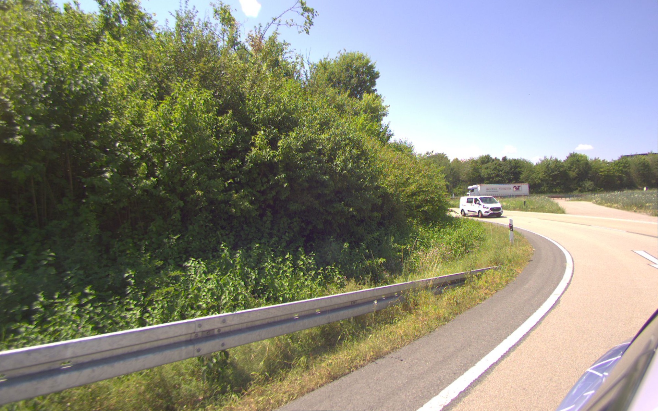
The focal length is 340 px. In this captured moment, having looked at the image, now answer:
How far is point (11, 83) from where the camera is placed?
472 centimetres

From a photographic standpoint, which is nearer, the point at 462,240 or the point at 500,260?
the point at 500,260

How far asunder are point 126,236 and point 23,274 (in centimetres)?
169

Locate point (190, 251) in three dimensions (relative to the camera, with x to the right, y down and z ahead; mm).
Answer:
(-2534, 912, 6430)

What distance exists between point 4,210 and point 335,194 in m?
6.35

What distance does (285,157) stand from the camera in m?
7.62

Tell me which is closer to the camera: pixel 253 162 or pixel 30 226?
pixel 30 226

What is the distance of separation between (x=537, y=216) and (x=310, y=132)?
2694 cm

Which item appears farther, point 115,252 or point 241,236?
point 241,236

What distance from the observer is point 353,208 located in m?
8.94

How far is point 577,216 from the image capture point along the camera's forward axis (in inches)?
1027

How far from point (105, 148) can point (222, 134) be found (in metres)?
2.16

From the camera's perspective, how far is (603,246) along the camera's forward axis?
462 inches

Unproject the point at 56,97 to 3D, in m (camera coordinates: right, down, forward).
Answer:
(-3.96, -1.48, 5.04)

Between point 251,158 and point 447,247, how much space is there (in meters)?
6.64

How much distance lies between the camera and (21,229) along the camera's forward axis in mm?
5188

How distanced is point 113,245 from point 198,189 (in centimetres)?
174

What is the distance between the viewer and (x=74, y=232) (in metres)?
5.69

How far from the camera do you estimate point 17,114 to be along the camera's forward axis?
4.85 m

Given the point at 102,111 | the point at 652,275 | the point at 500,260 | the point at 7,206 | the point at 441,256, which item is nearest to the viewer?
the point at 7,206

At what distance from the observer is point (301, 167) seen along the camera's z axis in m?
8.00

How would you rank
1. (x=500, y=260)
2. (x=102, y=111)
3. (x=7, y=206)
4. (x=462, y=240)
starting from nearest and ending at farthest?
1. (x=7, y=206)
2. (x=102, y=111)
3. (x=500, y=260)
4. (x=462, y=240)

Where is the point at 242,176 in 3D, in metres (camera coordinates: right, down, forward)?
(-1.80, -0.53, 7.47)
